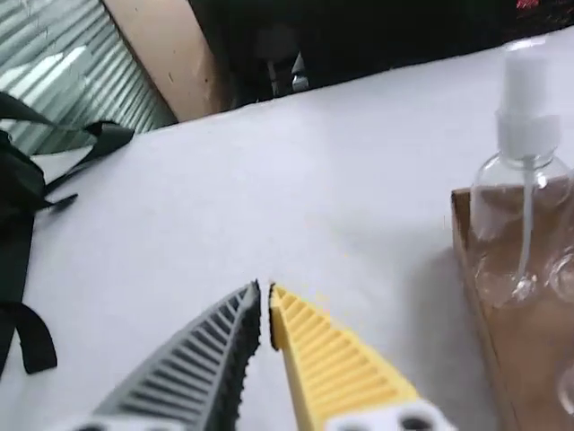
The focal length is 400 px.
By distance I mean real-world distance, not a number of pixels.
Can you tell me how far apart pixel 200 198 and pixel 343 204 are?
14.1cm

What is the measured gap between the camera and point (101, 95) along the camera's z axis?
84.2cm

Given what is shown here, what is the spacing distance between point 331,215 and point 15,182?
32.3 cm

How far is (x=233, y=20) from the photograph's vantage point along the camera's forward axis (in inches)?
67.19

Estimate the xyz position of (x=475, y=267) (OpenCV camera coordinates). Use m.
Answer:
(0.100, 0.027, 0.216)

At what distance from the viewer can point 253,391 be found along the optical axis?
0.785 feet

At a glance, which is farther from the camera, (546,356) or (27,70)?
(27,70)

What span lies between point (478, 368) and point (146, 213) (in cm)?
30.8

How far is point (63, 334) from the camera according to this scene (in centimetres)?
31.1

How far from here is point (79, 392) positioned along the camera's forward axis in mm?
271

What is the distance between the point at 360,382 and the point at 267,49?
1908mm

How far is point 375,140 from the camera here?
1.237 ft

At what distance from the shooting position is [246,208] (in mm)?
358

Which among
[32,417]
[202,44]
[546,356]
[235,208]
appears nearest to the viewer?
[546,356]

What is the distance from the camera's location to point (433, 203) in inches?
11.99

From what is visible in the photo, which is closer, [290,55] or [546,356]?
[546,356]

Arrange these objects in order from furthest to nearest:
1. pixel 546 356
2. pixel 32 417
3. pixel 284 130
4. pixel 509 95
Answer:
1. pixel 284 130
2. pixel 32 417
3. pixel 546 356
4. pixel 509 95

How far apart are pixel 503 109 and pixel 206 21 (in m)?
1.44

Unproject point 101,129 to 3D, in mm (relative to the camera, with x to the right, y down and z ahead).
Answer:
(-223, -103, 486)

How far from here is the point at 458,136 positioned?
1.150ft

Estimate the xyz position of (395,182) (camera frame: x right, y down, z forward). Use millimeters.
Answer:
(88, -27, 331)

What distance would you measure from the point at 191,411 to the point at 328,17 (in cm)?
57.7

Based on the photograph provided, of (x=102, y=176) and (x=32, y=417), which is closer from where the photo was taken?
(x=32, y=417)
